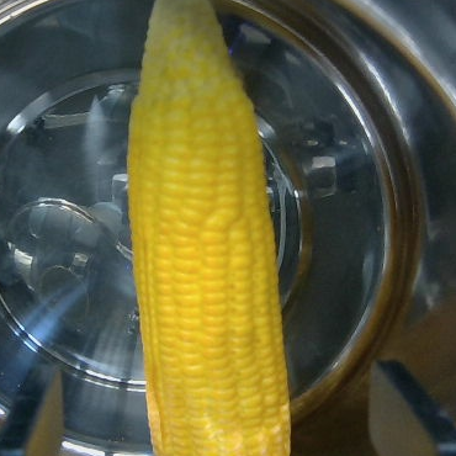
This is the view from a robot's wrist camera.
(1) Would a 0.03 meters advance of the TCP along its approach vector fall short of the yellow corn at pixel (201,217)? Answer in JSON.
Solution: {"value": false}
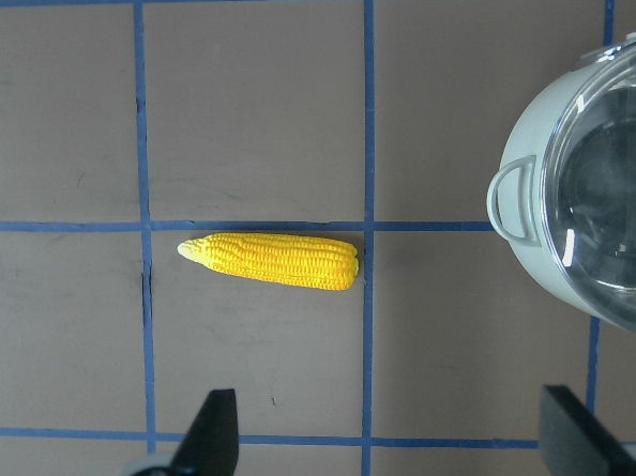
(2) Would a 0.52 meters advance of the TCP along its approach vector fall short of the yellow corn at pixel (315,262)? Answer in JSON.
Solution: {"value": false}
